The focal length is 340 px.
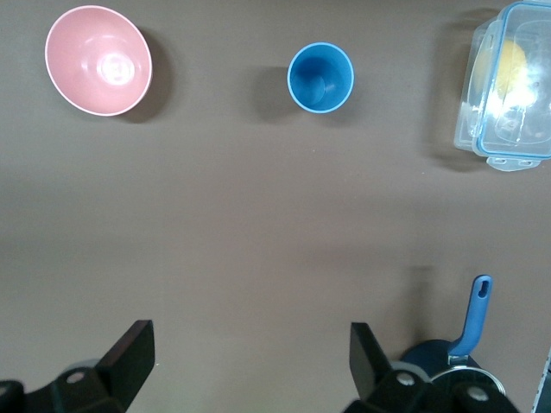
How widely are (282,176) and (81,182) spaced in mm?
319

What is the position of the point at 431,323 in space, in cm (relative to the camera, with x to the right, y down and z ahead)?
(29.4, 22.0, 62.2)

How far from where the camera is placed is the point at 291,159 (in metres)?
0.538

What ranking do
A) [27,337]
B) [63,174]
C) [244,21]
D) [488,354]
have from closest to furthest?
[244,21], [63,174], [27,337], [488,354]

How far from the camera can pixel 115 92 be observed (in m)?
0.488

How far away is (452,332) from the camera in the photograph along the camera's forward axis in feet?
2.066

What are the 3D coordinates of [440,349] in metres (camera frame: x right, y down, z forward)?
(0.297, 0.256, 0.592)

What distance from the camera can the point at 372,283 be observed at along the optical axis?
0.596 metres

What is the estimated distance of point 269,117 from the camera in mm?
522

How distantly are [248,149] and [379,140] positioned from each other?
21.2 centimetres

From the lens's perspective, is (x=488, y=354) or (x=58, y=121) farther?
(x=488, y=354)

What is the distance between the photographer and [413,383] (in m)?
0.102

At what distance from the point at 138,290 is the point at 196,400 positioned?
0.808ft

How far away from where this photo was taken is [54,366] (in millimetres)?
597

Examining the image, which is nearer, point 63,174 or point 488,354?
point 63,174

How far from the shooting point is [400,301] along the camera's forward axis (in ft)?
1.994

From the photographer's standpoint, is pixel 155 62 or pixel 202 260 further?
pixel 202 260

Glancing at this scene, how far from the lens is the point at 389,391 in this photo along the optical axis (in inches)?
3.87

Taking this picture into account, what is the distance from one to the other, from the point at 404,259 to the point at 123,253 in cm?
48.5

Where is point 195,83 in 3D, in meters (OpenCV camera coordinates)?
(-0.121, -0.186, 0.504)

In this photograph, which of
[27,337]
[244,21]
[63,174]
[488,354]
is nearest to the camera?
[244,21]

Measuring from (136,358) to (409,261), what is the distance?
1.799 ft

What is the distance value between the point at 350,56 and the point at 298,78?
0.283 feet
